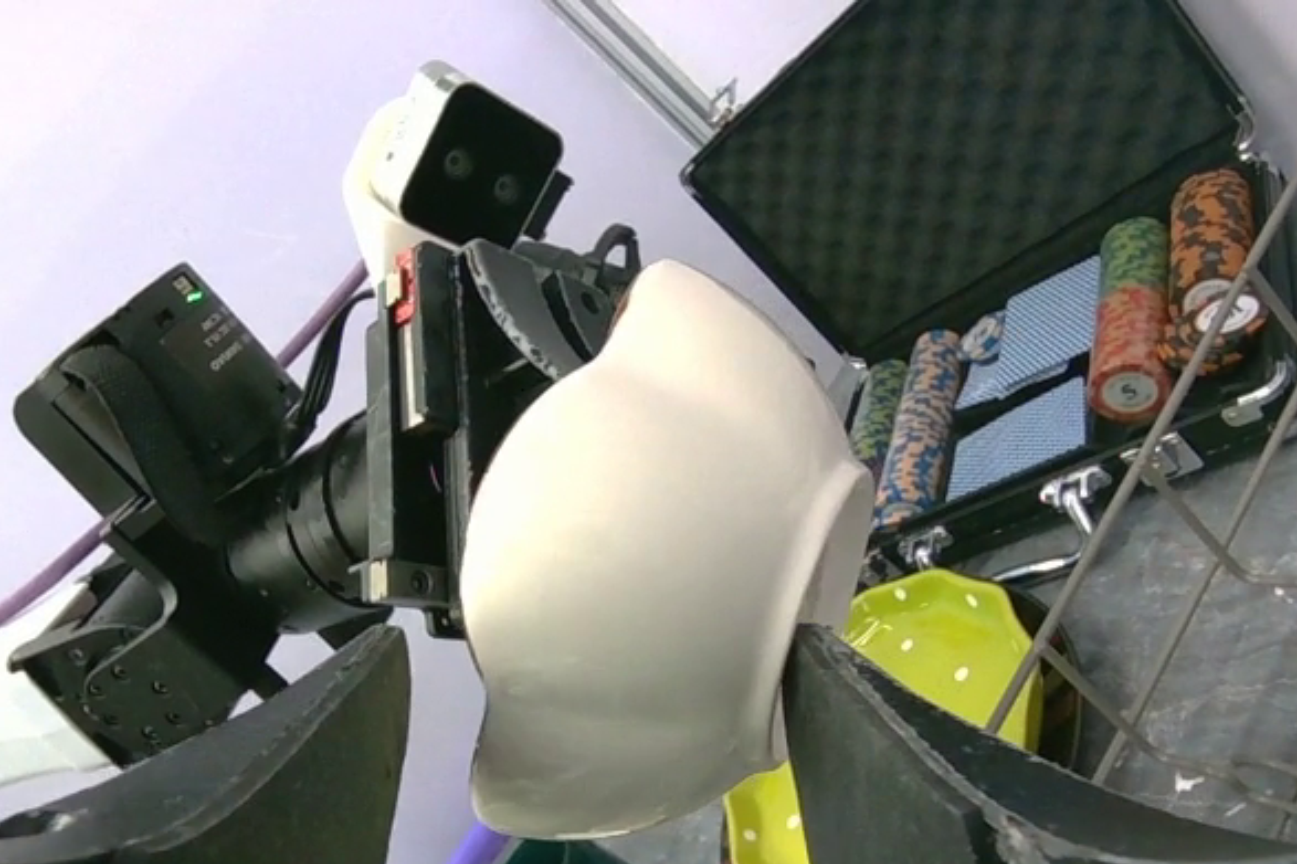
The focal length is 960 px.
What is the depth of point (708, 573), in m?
0.130
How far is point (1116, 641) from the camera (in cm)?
44.3
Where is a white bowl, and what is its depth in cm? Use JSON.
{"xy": [670, 507], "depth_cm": 12.8}
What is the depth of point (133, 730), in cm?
32.9
